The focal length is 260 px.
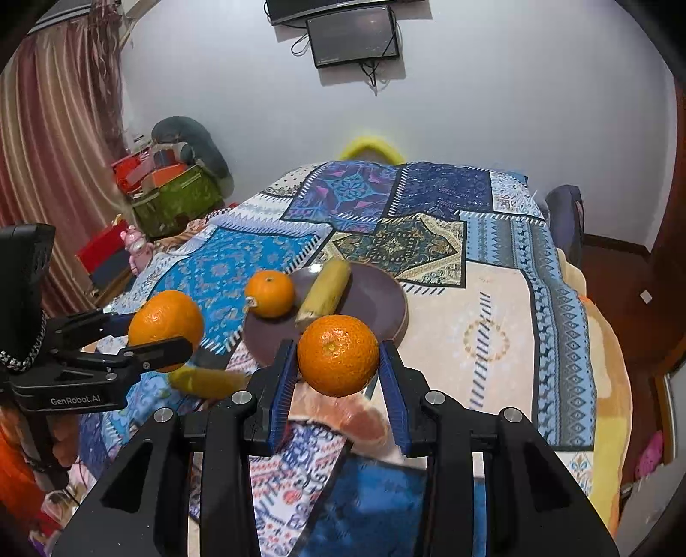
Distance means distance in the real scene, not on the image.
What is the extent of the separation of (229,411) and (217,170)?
168.6 centimetres

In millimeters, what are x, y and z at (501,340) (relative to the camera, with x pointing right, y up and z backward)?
(179, -61, -240)

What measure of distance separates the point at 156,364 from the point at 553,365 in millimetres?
352

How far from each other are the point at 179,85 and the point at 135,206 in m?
0.829

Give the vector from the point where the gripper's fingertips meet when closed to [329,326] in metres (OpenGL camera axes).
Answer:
(-0.003, 0.019, 0.019)

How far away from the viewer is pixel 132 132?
1.266m

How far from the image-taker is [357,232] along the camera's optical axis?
472mm

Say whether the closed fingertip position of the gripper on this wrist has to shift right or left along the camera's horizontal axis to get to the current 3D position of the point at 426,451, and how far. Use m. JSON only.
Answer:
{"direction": "right", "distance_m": 0.025}

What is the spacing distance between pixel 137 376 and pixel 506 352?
0.315 metres

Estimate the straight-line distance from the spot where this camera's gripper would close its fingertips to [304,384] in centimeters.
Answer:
12.3

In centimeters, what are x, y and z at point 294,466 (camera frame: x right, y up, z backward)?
(-3.5, -15.7, -18.7)

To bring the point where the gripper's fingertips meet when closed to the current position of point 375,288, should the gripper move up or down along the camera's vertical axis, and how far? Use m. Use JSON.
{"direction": "up", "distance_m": 0.030}

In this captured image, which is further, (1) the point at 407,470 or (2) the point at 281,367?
(1) the point at 407,470

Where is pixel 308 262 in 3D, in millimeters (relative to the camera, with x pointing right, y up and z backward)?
(-42, 35, -420)

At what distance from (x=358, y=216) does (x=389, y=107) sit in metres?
0.913

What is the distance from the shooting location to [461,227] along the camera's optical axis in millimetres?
412

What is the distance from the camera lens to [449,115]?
97.6cm

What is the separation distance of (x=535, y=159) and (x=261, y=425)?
1.515 m

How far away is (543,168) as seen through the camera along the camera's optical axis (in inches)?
37.65

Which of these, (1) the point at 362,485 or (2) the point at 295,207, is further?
(2) the point at 295,207

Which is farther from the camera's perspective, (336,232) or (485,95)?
(485,95)

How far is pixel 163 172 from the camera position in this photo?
3.818 ft

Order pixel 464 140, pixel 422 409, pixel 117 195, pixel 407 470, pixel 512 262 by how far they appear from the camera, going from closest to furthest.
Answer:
pixel 422 409
pixel 407 470
pixel 512 262
pixel 464 140
pixel 117 195

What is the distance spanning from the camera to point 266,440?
0.064 meters

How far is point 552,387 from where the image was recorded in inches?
7.35

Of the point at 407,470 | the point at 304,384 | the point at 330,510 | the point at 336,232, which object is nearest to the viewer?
the point at 330,510

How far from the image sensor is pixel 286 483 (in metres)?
0.174
